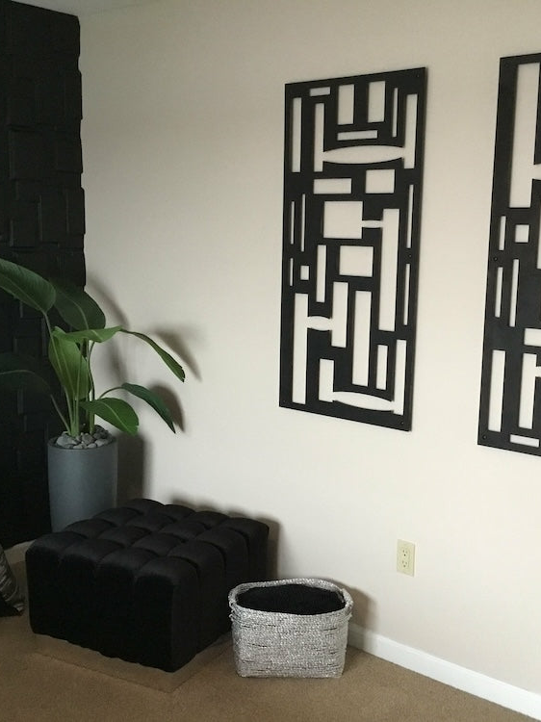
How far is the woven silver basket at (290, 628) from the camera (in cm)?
249.8
